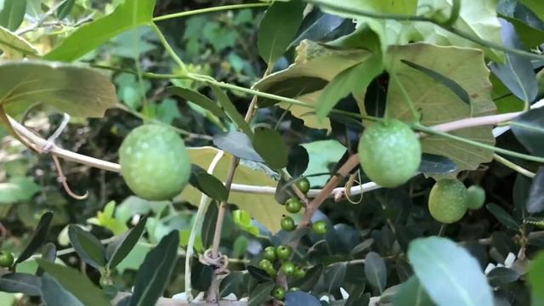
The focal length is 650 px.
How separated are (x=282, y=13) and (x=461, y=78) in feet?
0.36

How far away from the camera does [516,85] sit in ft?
1.23

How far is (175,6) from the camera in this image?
5.24 feet

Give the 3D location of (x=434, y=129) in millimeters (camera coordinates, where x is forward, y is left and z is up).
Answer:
(320, -81, 12)

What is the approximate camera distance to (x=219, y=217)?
43 cm

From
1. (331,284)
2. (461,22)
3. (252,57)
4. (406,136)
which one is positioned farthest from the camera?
(252,57)

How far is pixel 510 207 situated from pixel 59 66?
668 millimetres

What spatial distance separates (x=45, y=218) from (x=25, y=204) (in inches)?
34.6

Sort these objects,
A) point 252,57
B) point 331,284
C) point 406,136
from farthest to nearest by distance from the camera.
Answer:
1. point 252,57
2. point 331,284
3. point 406,136

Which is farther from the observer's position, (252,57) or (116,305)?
(252,57)

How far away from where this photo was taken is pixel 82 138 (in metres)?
1.47

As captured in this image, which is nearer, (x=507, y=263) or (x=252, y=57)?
(x=507, y=263)

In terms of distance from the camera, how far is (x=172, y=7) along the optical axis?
1.61 m

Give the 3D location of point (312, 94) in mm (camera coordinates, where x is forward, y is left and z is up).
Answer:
(393, -25, 35)

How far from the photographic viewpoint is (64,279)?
30 cm

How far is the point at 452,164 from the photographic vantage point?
13.6 inches

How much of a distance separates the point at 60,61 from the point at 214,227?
0.20 metres

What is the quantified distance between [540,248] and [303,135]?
519 millimetres

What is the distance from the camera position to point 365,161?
0.95ft

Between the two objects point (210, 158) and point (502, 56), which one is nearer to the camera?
point (502, 56)

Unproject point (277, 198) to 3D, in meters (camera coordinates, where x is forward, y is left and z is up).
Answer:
(0.42, 0.00, -0.03)

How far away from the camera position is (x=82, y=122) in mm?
1361

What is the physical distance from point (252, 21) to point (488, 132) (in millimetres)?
1095
